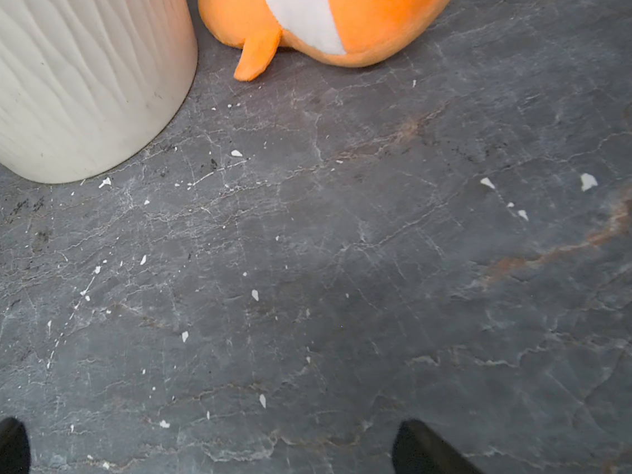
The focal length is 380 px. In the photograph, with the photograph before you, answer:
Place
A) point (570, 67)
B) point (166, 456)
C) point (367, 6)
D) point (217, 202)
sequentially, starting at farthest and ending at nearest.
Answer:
point (570, 67) → point (217, 202) → point (367, 6) → point (166, 456)

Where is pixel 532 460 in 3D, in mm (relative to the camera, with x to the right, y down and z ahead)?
(90, 93, 204)

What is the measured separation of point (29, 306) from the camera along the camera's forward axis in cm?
23.3

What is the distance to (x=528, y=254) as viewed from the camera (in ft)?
0.793

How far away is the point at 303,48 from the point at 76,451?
0.288 m

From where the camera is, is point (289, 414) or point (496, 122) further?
point (496, 122)

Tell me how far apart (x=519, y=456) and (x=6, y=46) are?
1.040 ft

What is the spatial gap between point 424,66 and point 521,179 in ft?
0.331

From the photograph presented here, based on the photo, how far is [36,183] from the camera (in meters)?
0.276

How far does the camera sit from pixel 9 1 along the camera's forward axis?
5.91 inches

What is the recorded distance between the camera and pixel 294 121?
0.286 meters

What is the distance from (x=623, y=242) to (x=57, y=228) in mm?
355

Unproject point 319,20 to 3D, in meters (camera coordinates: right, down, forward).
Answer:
(0.000, -0.127, 0.238)

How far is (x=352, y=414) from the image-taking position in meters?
0.210

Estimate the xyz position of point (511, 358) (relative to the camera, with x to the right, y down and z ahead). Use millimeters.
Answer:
(90, 55, 221)

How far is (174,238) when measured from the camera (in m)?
0.251

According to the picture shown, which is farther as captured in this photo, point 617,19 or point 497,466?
point 617,19

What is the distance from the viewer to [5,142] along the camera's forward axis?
0.702 ft

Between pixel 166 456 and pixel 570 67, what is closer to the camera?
pixel 166 456

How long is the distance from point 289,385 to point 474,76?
0.754ft

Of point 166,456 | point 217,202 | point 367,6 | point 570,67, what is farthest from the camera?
point 570,67

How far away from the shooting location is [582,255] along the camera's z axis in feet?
0.790

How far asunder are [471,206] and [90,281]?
253 mm
